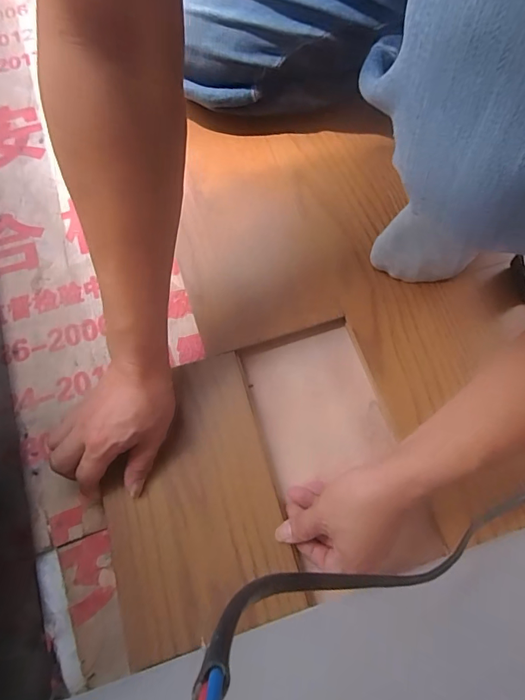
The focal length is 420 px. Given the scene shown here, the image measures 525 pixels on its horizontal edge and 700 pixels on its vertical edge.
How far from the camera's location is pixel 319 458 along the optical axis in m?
0.45

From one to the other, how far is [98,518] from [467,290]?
48.5cm

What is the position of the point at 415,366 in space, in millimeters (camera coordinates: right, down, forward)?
(170, 18, 471)

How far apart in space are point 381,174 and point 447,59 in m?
0.45

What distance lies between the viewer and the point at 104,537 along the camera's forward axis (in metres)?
0.42

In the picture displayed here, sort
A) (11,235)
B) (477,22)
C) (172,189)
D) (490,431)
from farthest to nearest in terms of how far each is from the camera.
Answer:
(11,235), (172,189), (490,431), (477,22)

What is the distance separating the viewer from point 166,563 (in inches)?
15.75

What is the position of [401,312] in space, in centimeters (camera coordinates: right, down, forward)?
(16.3, -4.4, 49.4)

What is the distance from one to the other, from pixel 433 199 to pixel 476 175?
0.03 m

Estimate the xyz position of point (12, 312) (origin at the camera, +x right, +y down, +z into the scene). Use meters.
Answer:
(-0.298, -0.045, 0.506)

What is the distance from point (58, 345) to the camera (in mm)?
495

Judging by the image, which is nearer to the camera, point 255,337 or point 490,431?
point 490,431

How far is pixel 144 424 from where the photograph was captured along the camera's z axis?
38.5cm

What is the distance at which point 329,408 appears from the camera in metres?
0.47

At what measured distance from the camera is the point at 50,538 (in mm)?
424

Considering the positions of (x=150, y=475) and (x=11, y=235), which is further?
(x=11, y=235)

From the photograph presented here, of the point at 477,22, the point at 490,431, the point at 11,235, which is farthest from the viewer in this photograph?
the point at 11,235

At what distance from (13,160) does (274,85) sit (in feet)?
1.22

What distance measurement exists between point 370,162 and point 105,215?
39.0cm

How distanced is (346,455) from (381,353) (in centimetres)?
12.1

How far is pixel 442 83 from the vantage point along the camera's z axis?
0.15 meters

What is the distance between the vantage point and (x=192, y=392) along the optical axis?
45.5 centimetres

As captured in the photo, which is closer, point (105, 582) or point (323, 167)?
point (105, 582)
